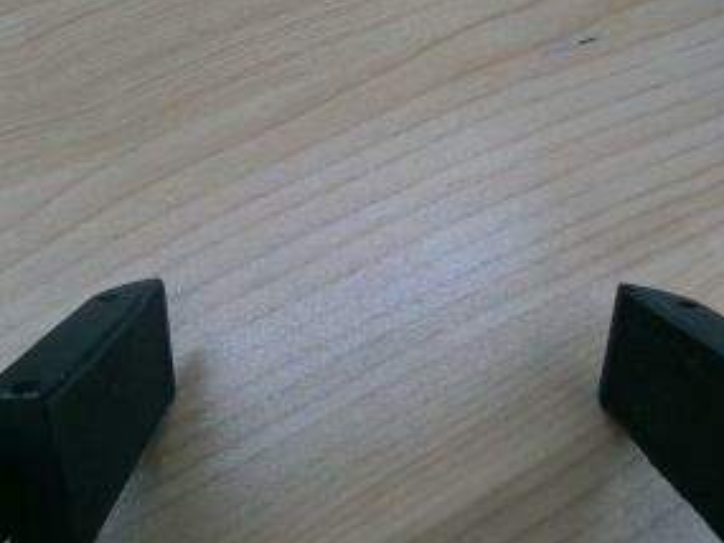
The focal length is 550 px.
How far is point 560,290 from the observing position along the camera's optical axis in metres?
0.115

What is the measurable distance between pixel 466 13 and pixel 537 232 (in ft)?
0.241

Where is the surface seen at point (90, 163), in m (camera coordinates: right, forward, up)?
(-0.064, 0.126, 0.025)

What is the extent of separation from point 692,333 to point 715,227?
64 mm

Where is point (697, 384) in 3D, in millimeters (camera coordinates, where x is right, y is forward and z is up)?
(43, 73, -15)

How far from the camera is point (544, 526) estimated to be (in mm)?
92

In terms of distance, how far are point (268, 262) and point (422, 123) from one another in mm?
53

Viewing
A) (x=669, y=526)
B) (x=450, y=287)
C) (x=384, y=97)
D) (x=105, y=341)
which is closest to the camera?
(x=105, y=341)

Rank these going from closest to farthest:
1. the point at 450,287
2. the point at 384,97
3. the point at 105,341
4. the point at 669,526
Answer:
1. the point at 105,341
2. the point at 669,526
3. the point at 450,287
4. the point at 384,97

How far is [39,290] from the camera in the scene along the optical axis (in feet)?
0.360

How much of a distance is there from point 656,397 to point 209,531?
0.073 m

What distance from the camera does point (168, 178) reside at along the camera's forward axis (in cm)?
12.5

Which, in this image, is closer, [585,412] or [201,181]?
[585,412]

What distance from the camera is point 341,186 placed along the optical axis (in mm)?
126

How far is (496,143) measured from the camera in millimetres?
134

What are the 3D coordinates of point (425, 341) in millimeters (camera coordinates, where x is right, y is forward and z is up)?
(12, 108, -14)

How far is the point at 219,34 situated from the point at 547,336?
0.115 m

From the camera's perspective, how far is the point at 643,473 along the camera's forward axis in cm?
9.7

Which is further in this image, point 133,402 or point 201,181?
point 201,181

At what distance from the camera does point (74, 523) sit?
6.0 cm

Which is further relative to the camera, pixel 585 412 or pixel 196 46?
pixel 196 46

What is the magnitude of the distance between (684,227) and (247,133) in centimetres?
10.2

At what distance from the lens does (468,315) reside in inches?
4.38
